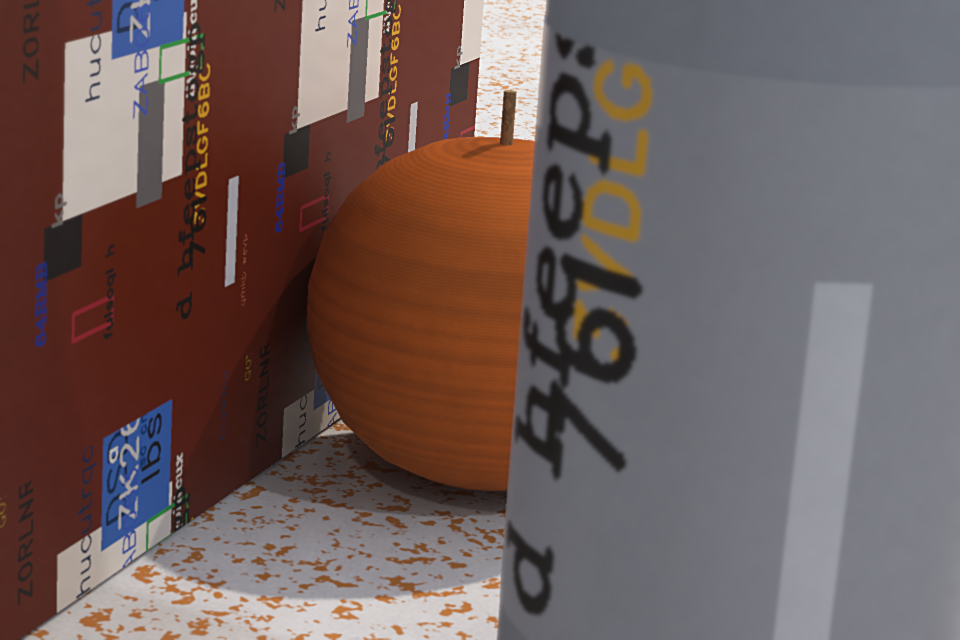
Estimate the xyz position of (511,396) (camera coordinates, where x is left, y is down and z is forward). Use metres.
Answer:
(-0.006, 0.014, 0.403)

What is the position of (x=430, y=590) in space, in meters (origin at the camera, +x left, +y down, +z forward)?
(0.009, 0.047, 0.389)

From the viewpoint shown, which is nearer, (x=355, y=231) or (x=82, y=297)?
(x=82, y=297)

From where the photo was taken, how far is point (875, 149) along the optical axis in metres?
0.244

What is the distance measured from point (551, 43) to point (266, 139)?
157 millimetres

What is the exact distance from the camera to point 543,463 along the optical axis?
10.67 inches

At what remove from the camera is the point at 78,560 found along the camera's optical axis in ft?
1.218

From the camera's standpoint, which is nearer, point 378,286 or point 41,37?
point 41,37

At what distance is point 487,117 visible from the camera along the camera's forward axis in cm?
78.0

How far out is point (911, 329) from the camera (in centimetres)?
25.2

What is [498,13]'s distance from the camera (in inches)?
39.44

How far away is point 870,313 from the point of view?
25.0cm

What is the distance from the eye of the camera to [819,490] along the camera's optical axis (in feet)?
0.837

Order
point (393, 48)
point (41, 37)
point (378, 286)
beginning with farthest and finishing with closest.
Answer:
1. point (393, 48)
2. point (378, 286)
3. point (41, 37)

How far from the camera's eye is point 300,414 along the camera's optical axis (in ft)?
1.471

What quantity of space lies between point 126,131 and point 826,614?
156 mm

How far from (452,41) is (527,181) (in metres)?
0.091

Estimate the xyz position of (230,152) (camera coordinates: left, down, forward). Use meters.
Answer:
(0.045, -0.030, 0.399)

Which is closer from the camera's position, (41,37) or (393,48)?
(41,37)

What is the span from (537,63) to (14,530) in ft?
1.847

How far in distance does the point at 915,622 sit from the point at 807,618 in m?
0.016

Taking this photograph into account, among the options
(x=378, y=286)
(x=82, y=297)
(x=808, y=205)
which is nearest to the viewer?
(x=808, y=205)

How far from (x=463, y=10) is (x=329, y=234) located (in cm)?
9.2
